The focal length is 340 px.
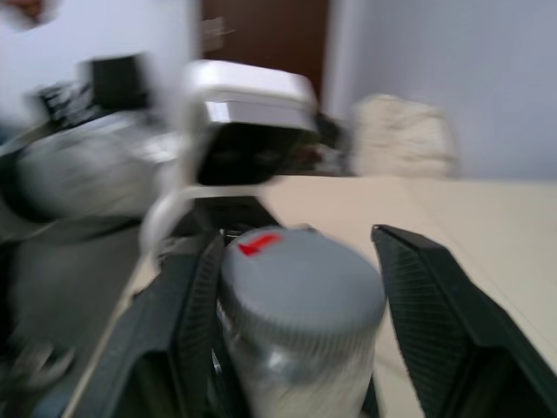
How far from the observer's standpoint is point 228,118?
0.358 feet

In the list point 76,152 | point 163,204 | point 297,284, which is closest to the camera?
point 297,284

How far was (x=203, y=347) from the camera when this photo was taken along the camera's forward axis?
0.250ft

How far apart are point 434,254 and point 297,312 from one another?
0.033m

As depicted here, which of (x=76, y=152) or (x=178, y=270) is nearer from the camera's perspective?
(x=178, y=270)

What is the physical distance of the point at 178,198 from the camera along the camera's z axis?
0.522 ft

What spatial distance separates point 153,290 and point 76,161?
20.7cm

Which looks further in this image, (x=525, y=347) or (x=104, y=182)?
(x=104, y=182)

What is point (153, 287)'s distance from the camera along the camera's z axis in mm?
68

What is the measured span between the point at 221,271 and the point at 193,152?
5.0 centimetres

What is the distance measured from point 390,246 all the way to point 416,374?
31 millimetres

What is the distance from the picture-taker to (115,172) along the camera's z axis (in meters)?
0.238

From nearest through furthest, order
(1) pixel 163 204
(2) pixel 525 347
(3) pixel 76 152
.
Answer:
(2) pixel 525 347, (1) pixel 163 204, (3) pixel 76 152

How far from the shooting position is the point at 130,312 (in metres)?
0.065

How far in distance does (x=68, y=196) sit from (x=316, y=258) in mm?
222

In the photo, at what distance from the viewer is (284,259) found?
0.314 ft

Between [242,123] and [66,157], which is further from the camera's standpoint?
[66,157]

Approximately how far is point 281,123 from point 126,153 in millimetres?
156

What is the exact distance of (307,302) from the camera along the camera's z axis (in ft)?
0.276

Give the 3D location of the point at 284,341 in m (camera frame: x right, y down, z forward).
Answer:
(0.003, 0.032, 0.079)

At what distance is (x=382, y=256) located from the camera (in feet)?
0.317

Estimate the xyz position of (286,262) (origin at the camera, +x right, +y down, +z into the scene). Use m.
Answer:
(0.004, 0.016, 0.094)

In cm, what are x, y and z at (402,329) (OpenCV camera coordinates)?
(3.1, 3.0, 8.2)
